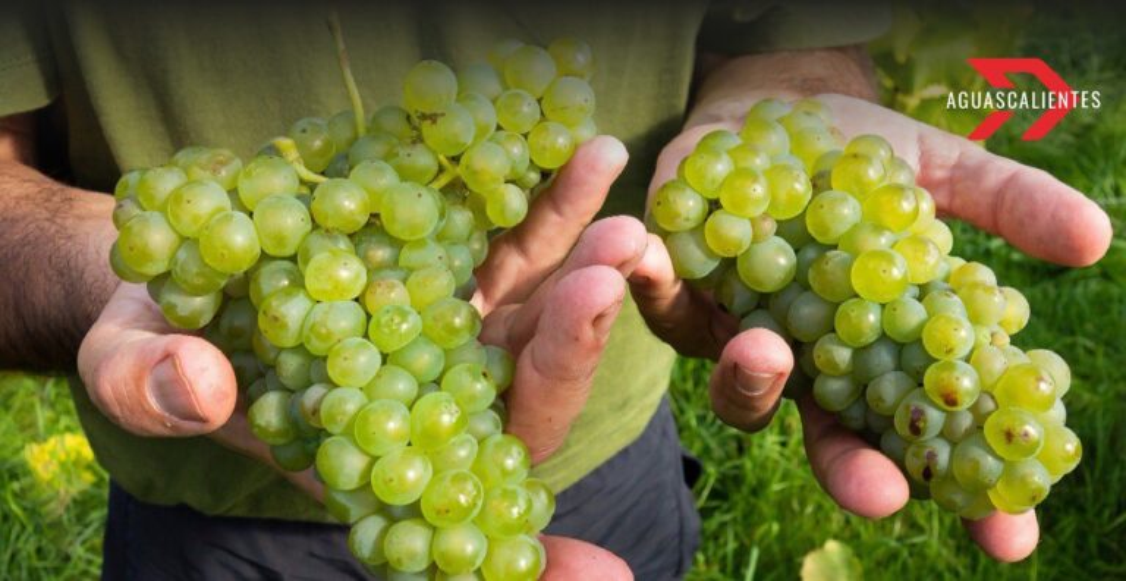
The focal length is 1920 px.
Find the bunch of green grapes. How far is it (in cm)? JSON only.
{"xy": [871, 305], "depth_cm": 57.9}
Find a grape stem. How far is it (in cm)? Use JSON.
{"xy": [348, 74], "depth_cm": 56.9}
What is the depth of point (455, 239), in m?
0.574
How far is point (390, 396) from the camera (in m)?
0.528
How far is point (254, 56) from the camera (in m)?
0.662
